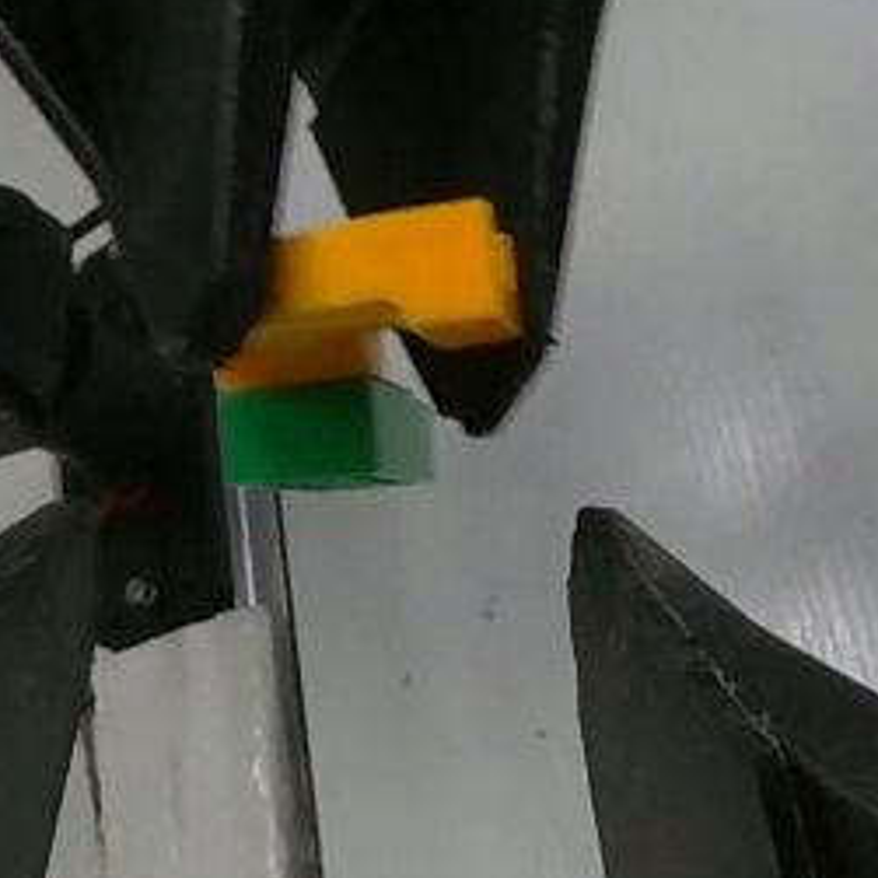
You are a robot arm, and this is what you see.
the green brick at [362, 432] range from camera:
0.137 m
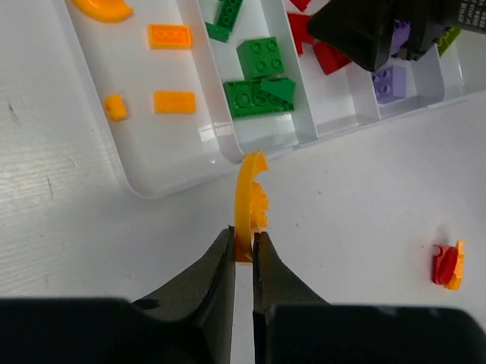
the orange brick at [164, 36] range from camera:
0.281 m
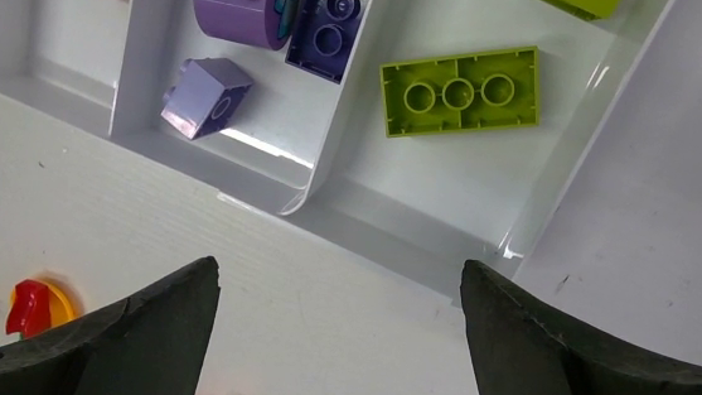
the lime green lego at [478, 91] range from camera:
0.207 m
